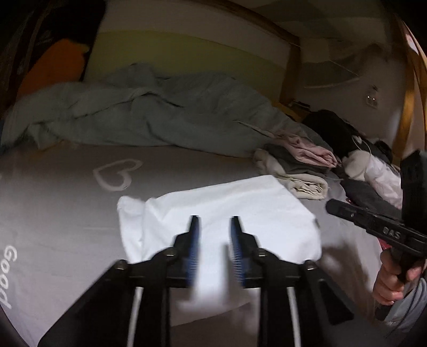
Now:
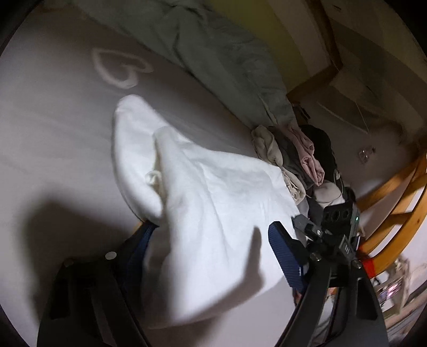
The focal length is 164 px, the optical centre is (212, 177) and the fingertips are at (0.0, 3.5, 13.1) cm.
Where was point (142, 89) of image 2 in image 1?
[136, 184]
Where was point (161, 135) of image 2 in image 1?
[144, 212]
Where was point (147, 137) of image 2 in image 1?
[138, 217]
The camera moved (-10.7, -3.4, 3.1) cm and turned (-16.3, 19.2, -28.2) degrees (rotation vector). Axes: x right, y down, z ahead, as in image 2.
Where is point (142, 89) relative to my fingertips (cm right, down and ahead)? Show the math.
Match in image 1: (136, 184)
Lens distortion: large, but it mostly cancels out here
Corrected for the turn = (136, 184) rotated by (16.3, -19.2, 28.2) degrees = (68, 66)
Shift in x = 68 - 142 = -74 px
Pixels from centre = 68 - 212 = -144 px
Depth = (focal length · move right - pixels from centre · move ahead) / shift = (164 · (-10.7) - (-144) · 3.1) / (-74) = (-1754.8 - (-446.4)) / (-74) = -1308.4 / (-74) = 17.7 cm
Right of the camera ≈ -9.1 cm
Down from the camera ≈ -11.5 cm
Offset = (right, down, depth) - fingertips = (-9.1, -11.5, 17.7) - (0.0, 3.5, 13.1) = (-9.1, -15.0, 4.6) cm
Would the fingertips close on that exact spot? no
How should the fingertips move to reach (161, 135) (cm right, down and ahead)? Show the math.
Match in image 1: (144, 212)
Lens distortion: too large to triangulate
Depth by eye ≈ 11.7 cm
Right of the camera ≈ -3.9 cm
Down from the camera ≈ -3.2 cm
Offset = (right, down, depth) - fingertips = (-3.9, -3.2, 11.7) - (0.0, 3.5, 13.1) = (-3.9, -6.7, -1.4) cm
Would the fingertips close on that exact spot? no
